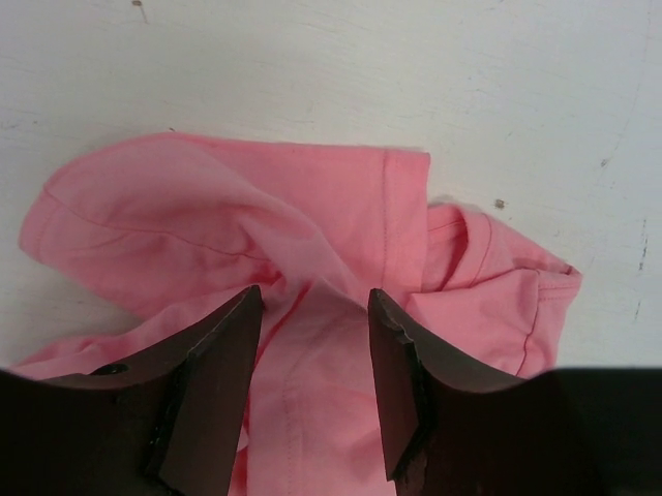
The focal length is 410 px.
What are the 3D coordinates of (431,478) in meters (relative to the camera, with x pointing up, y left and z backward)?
(-0.040, -0.018, -0.071)

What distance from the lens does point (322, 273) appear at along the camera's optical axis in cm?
18.6

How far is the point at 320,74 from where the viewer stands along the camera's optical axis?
200 millimetres

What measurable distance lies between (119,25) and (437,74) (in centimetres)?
15.4

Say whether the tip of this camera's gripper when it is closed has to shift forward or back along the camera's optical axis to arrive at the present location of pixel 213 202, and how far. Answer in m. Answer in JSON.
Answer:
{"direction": "forward", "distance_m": 0.019}

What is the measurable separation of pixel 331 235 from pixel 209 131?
7.8 cm

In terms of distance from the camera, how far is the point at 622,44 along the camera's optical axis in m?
0.233

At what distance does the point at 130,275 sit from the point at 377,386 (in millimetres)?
119

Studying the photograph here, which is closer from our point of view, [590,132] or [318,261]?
[318,261]

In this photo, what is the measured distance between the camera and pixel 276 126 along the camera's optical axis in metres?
0.199

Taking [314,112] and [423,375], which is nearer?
[423,375]

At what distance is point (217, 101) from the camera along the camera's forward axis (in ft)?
0.628

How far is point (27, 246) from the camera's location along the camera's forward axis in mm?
163

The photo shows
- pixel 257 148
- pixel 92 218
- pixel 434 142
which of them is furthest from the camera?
pixel 434 142

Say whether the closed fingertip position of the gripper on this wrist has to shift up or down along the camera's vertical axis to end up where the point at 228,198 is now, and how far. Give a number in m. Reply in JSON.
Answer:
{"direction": "up", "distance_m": 0.040}

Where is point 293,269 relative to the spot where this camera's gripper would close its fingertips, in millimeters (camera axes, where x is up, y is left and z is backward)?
(10, 11, -32)

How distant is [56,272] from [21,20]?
0.109 metres

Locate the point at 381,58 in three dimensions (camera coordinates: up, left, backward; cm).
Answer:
(10.0, -2.5, -20.5)

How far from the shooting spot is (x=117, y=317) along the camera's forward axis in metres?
0.195

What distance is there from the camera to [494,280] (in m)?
0.223

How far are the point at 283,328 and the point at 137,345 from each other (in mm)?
65

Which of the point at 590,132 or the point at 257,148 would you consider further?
the point at 590,132

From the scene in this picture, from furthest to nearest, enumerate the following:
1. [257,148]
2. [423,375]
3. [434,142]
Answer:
[434,142], [257,148], [423,375]

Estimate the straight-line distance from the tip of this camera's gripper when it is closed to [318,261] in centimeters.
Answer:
3.8

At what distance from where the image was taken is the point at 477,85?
218 mm

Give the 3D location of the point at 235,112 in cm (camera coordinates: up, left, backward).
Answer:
(6.8, 4.6, -19.4)

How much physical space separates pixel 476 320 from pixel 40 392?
8.58 inches
